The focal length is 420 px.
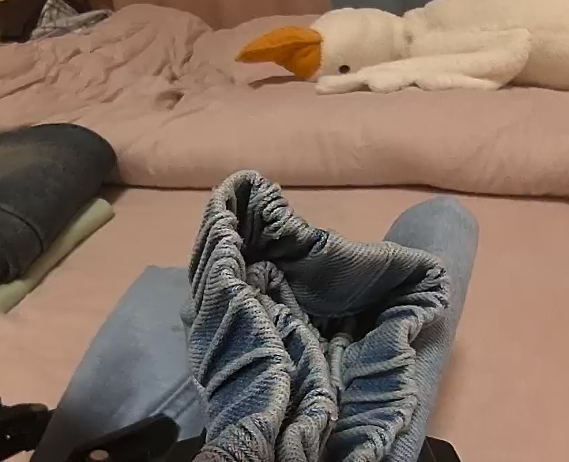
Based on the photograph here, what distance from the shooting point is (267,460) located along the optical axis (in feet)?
0.257

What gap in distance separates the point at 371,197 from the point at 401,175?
3.6 centimetres

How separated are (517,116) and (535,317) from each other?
0.223 meters

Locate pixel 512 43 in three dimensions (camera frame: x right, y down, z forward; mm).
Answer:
(277, -248, 438)

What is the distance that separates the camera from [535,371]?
0.197 metres

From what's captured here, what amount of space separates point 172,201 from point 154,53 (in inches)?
25.34

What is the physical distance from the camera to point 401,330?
100mm

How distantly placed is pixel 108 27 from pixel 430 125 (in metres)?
0.950

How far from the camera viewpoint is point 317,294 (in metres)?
0.109

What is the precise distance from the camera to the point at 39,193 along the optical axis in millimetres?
369

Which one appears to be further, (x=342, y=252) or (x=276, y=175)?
(x=276, y=175)

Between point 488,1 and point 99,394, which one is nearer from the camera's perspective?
point 99,394

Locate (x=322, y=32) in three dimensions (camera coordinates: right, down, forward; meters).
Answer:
(0.053, -0.305, 0.592)

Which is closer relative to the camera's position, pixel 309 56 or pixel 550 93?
pixel 550 93

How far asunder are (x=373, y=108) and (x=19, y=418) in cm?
39.1

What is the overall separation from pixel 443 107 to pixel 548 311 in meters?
0.234

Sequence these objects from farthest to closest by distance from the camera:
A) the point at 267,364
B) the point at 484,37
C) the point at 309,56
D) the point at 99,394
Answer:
1. the point at 309,56
2. the point at 484,37
3. the point at 99,394
4. the point at 267,364

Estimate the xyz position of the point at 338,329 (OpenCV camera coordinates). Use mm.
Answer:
(15, 27, 112)

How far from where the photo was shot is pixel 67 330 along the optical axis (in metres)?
0.297

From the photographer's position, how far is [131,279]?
0.344 m

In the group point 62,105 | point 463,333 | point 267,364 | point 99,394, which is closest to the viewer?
point 267,364

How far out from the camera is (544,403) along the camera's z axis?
0.582ft

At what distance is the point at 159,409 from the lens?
6.67 inches
